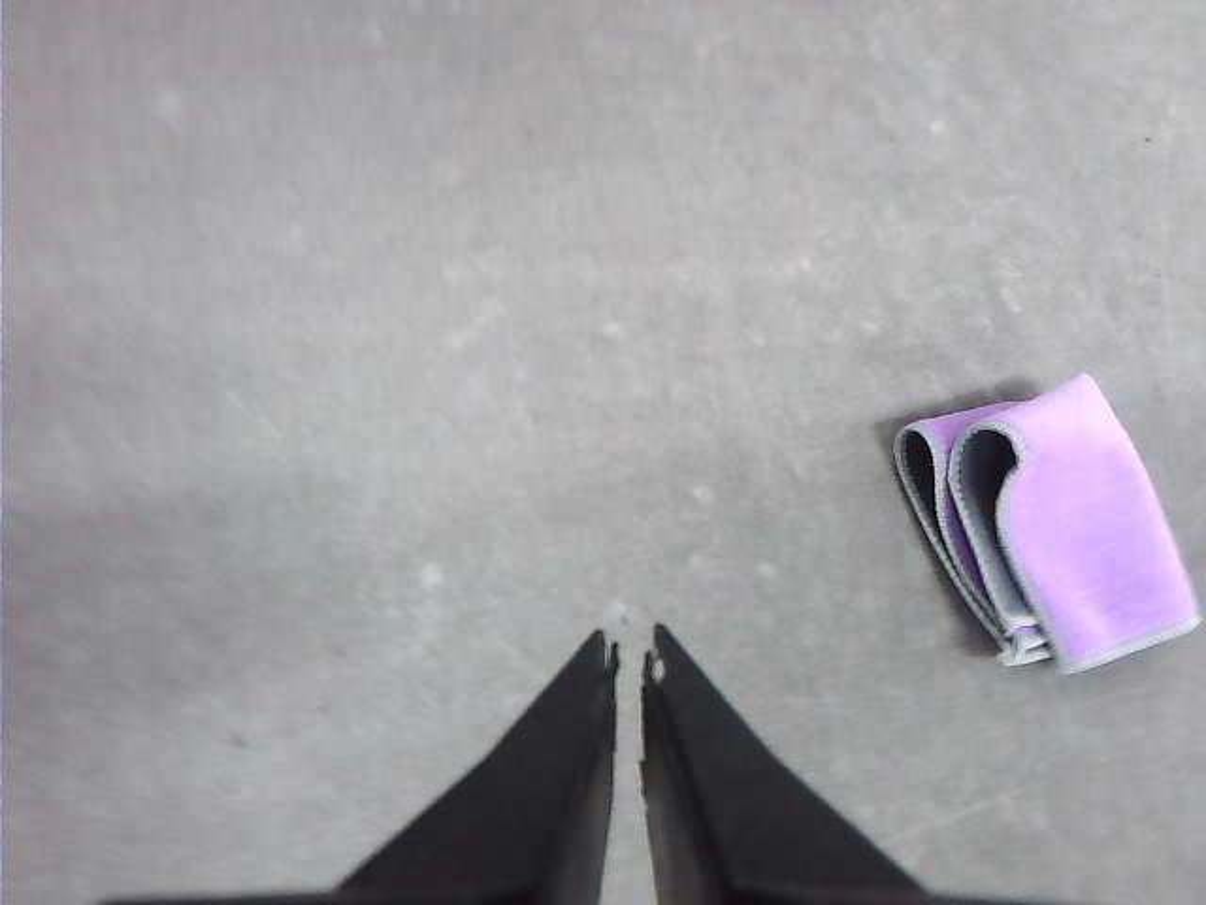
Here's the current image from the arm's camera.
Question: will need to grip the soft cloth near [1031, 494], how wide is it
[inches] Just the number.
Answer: 4.2

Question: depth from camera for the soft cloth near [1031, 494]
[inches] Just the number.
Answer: 15.6

